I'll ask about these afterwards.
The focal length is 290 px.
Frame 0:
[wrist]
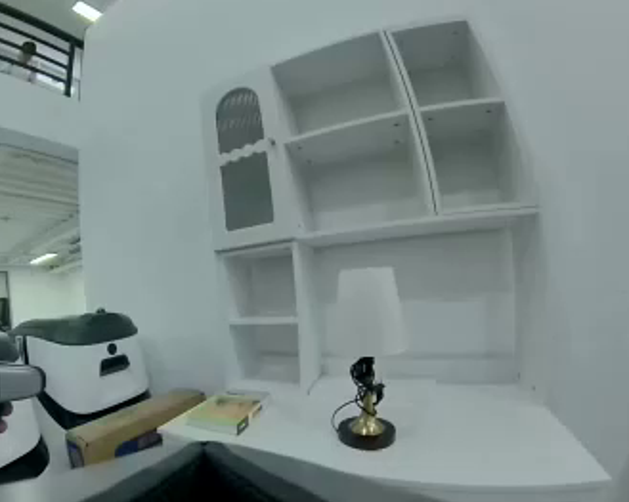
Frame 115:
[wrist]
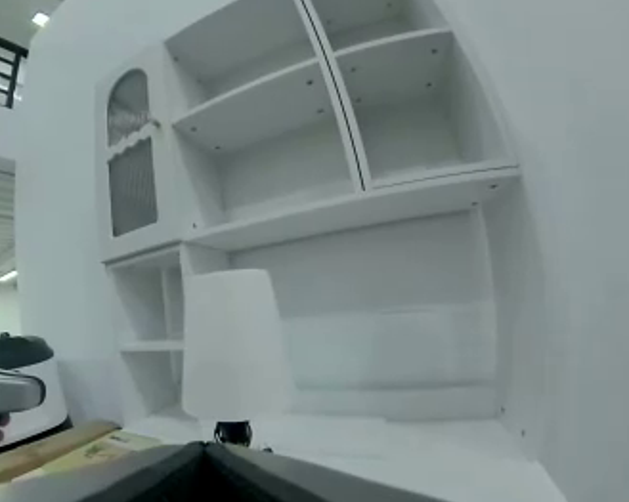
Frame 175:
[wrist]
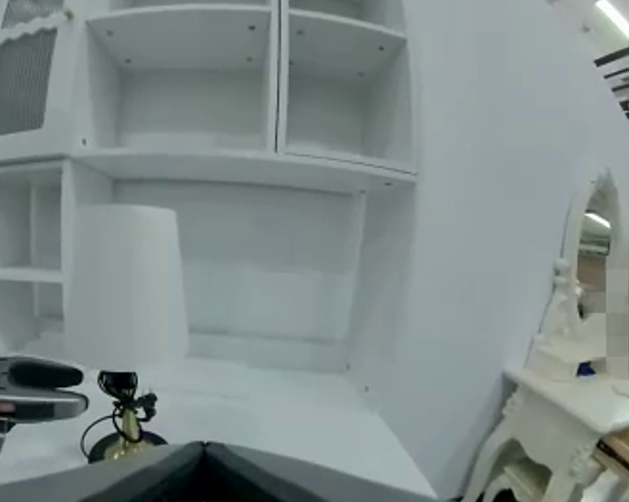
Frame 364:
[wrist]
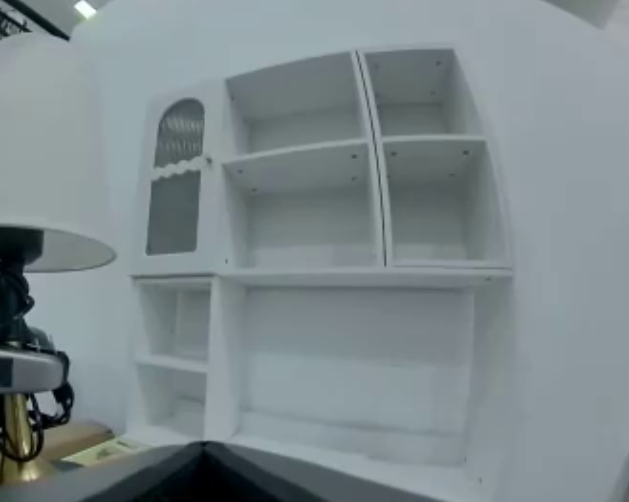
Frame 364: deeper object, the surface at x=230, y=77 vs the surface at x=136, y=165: surface at x=136, y=165
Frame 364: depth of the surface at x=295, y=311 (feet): 3.0
